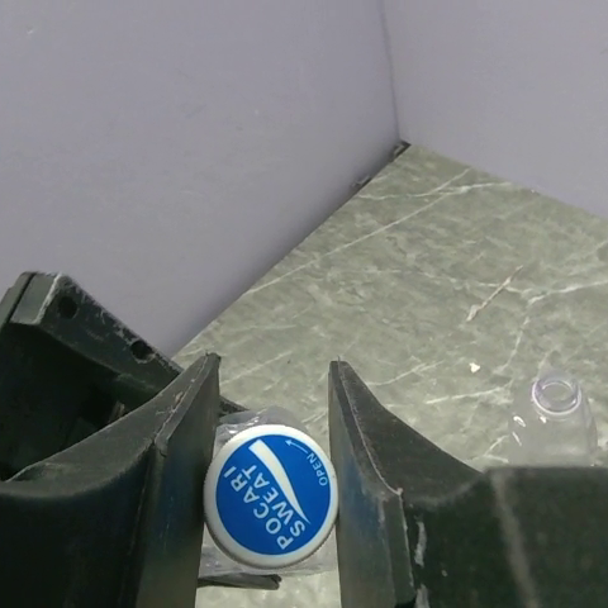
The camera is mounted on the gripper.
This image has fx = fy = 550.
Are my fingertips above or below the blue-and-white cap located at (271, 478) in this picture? above
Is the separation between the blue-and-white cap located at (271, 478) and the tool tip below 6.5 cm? yes
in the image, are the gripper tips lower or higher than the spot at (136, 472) higher
